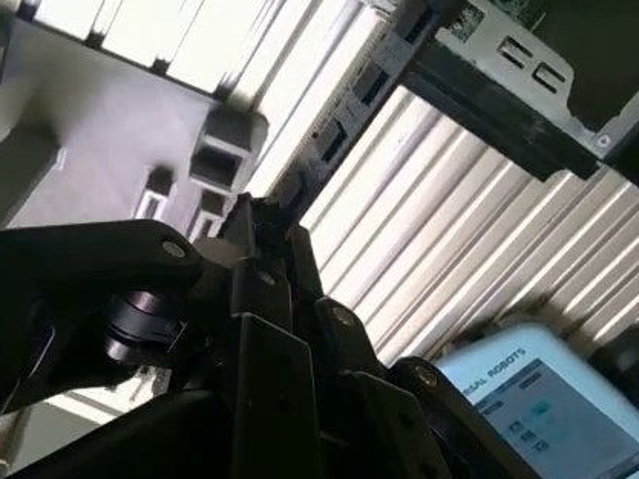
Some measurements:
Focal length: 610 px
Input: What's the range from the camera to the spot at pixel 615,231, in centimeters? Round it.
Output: 44 centimeters
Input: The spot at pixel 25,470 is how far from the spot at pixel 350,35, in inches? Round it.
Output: 13 inches
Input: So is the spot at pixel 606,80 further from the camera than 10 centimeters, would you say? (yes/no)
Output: yes
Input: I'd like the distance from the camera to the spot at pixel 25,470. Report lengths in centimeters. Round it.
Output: 6 centimeters
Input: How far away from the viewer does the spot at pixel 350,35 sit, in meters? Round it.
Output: 0.36 meters
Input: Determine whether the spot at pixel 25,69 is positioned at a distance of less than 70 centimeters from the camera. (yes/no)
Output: yes
